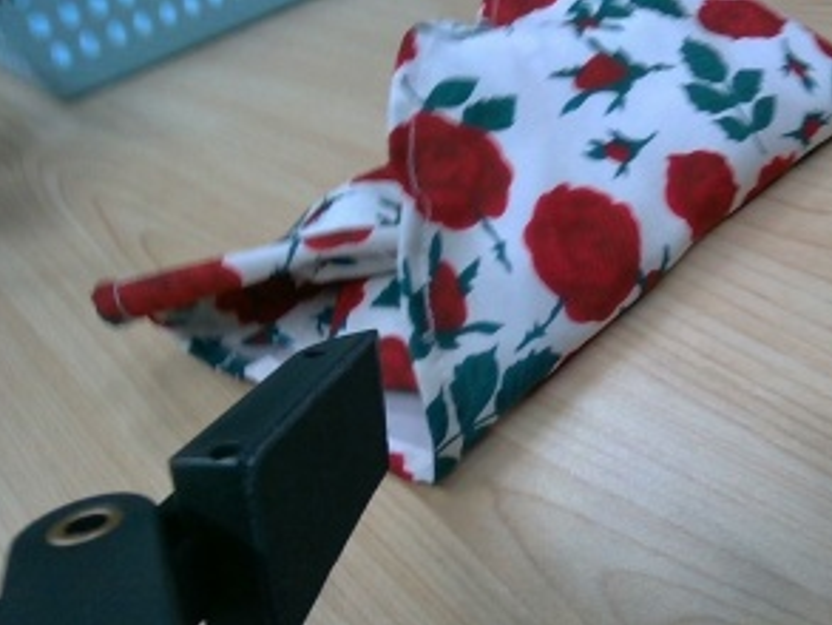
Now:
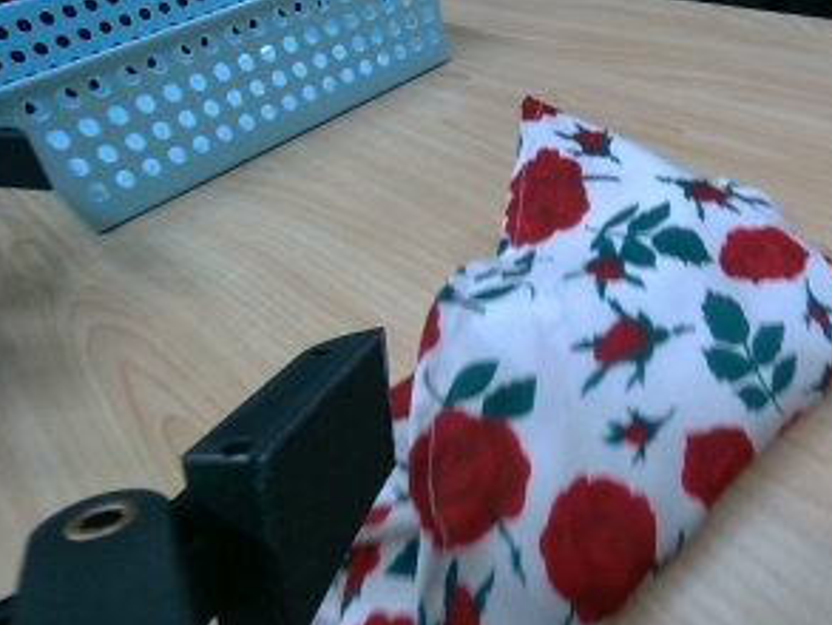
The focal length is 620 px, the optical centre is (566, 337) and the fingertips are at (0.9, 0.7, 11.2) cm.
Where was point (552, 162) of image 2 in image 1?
out of view
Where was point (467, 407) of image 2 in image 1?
[447, 113]
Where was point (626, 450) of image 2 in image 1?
[607, 165]
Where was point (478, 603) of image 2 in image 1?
[463, 282]
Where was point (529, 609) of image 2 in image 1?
[515, 296]
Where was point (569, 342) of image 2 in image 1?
[548, 70]
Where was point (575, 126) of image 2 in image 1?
out of view
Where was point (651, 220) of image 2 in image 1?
out of view
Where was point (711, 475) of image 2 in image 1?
[694, 194]
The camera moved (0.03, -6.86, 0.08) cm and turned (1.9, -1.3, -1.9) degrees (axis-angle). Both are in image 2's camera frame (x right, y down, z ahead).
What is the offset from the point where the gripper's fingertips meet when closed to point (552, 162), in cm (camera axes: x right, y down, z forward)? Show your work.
Match in image 1: out of view, so can't triangulate
Estimated depth ~ 22.7 cm
Right of the camera = (x - centre x) * depth / focal length = (552 - 566) * 22.7 / 620 = -0.5 cm
Down from the camera = (y - centre y) * depth / focal length = (162 - 337) * 22.7 / 620 = -6.4 cm
From the fingertips = (right, down, depth) - fingertips = (-0.5, -6.4, 22.7) - (0.9, 0.7, 11.2) = (-1.4, -7.1, 11.5) cm
Between the fingers? no
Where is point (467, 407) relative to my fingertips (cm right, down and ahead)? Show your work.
Match in image 1: (447, 113)
Lens distortion: small
Corrected for the turn = (447, 113) rotated by (-1.9, 1.3, 1.9) degrees = (470, 133)
Parallax in y = 133 - 407 = -274 px
Pixels from centre = 133 - 337 = -204 px
Depth = (focal length * move down - pixels from centre * move ahead) / parallax = (620 * (-6.86) - (-204) * 0.08) / (-274) = (-4253.2 - (-16.32)) / (-274) = -4236.88 / (-274) = 15.5 cm
Right of the camera = (x - centre x) * depth / focal length = (467 - 566) * 15.5 / 620 = -2.5 cm
Down from the camera = (y - centre y) * depth / focal length = (407 - 337) * 15.5 / 620 = 1.8 cm
From the fingertips = (right, down, depth) - fingertips = (-2.5, 1.8, 15.5) - (0.9, 0.7, 11.2) = (-3.4, 1.1, 4.3) cm
Between the fingers? no
